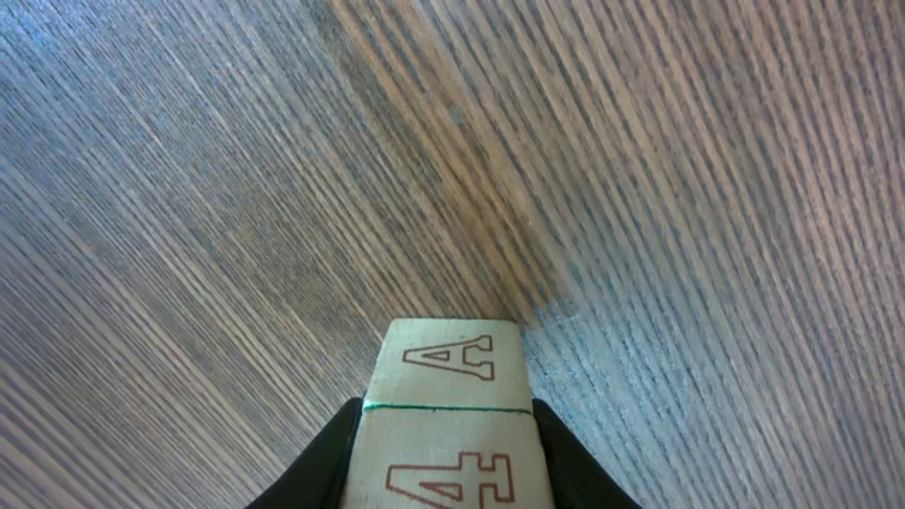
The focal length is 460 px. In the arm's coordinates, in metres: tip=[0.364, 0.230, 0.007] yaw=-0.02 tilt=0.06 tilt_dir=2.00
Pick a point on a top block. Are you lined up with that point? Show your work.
Top block: pixel (450, 361)
Spot straight below the gripper: (449, 368)
Gap right in the picture ≈ 0.001 m
Gap up in the picture ≈ 0.014 m
Picture right, in the arm's axes = (cos(yaw), sin(yaw)) = (cos(-0.02), sin(-0.02)) = (1.000, -0.020)
Picture up, in the arm's axes = (-sin(yaw), cos(yaw)) = (0.020, 1.000)
Move = gap right * picture right + gap up * picture up = 0.001 * (1.000, -0.020) + 0.014 * (0.020, 1.000) = (0.001, 0.014) m
Goal = tip + move = (0.364, 0.230) + (0.001, 0.014) = (0.365, 0.244) m
Distance to move = sqrt(0.001^2 + 0.014^2) = 0.014 m
Lined up (within 0.02 m)? 0.014 < 0.02, so yes
